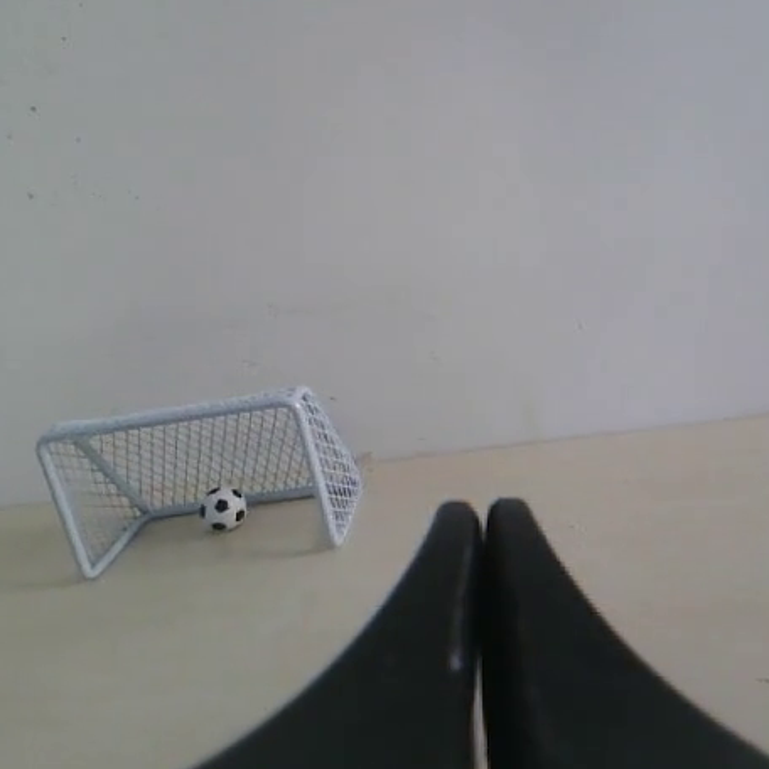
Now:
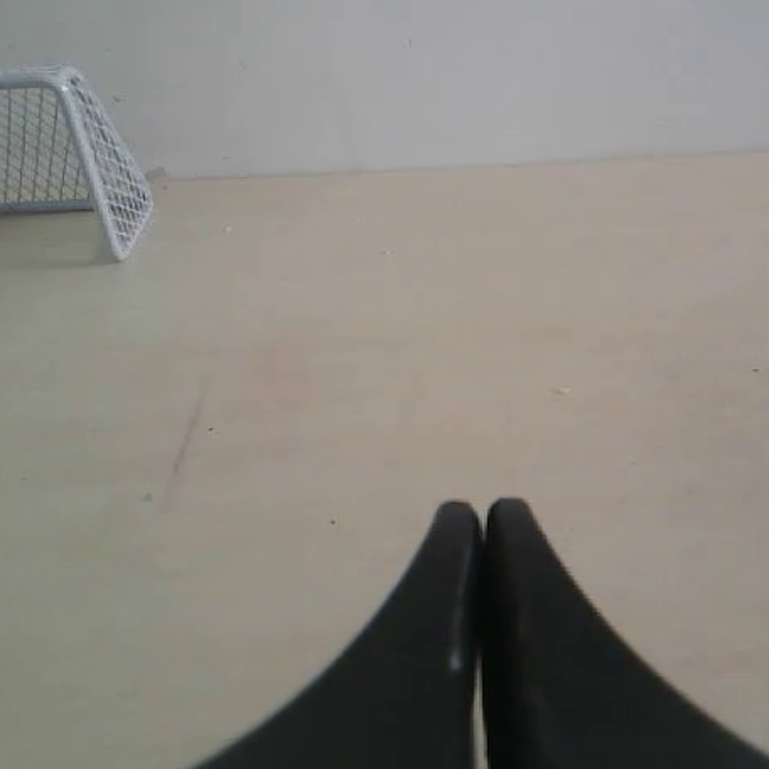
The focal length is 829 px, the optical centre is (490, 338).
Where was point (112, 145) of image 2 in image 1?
[331, 445]
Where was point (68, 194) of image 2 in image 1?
[298, 484]
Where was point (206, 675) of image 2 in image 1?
out of view
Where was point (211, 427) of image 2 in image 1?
hidden
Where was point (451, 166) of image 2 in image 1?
[626, 430]
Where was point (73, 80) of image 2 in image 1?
[304, 396]
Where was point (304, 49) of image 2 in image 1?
[488, 343]
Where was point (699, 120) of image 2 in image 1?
out of view
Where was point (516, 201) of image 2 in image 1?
[695, 463]
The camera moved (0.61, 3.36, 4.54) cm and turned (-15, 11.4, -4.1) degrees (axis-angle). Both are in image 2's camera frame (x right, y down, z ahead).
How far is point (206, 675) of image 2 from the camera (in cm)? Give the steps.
Match in image 1: out of view, so can't triangulate
Depth by eye ≈ 30.5 cm
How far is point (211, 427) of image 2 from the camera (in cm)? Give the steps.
Match in image 1: hidden, so can't triangulate
Depth by eye ≈ 42.2 cm
